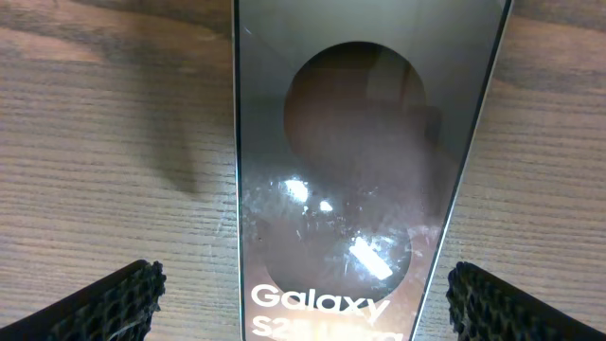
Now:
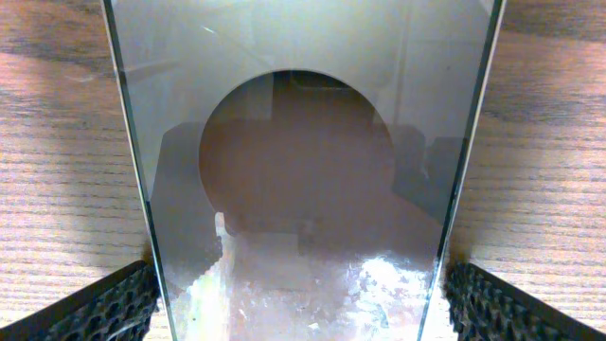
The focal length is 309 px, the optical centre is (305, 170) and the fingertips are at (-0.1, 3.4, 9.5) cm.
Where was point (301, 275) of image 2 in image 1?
[349, 203]
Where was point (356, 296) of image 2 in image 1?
[389, 223]
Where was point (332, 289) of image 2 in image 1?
[372, 215]
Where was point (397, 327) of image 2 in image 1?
[417, 252]
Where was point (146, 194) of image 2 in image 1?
[238, 125]
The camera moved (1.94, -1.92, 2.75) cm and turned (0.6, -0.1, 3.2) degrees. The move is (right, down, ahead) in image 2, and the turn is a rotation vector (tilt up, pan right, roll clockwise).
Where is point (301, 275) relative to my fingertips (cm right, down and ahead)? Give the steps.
In image 1: (349, 203)
Lens distortion: small
With the camera's turn undone = (349, 203) rotated by (-0.6, 0.1, -3.2) degrees = (351, 204)
Shift in y = 204 - 275 = -71 px
Pixels from centre = 204 - 170 = 34 px
Depth = (focal length * move down - pixels from centre * move ahead) / shift = (309 * (-1.92) - 34 * 2.75) / (-71) = (-593.28 - 93.5) / (-71) = -686.78 / (-71) = 9.7 cm
Right of the camera = (x - centre x) * depth / focal length = (301 - 305) * 9.7 / 309 = -0.1 cm
Down from the camera = (y - centre y) * depth / focal length = (275 - 170) * 9.7 / 309 = 3.3 cm
From the fingertips = (right, down, depth) - fingertips = (-0.1, 3.3, 9.7) - (-0.1, 3.4, 9.5) = (0.0, -0.1, 0.2) cm
Between the fingers? yes
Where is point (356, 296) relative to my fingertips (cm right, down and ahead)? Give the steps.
In image 1: (389, 223)
Lens distortion: small
With the camera's turn undone = (389, 223) rotated by (-0.6, 0.1, -3.2) degrees = (393, 222)
Shift in y = 222 - 296 = -74 px
Pixels from centre = 222 - 170 = 52 px
Depth = (focal length * move down - pixels from centre * move ahead) / shift = (309 * (-1.92) - 52 * 2.75) / (-74) = (-593.28 - 143) / (-74) = -736.28 / (-74) = 9.9 cm
Right of the camera = (x - centre x) * depth / focal length = (356 - 305) * 9.9 / 309 = 1.6 cm
Down from the camera = (y - centre y) * depth / focal length = (296 - 170) * 9.9 / 309 = 4.0 cm
From the fingertips = (right, down, depth) - fingertips = (1.6, 4.0, 9.9) - (-0.1, 3.4, 9.5) = (1.7, 0.6, 0.4) cm
Between the fingers? yes
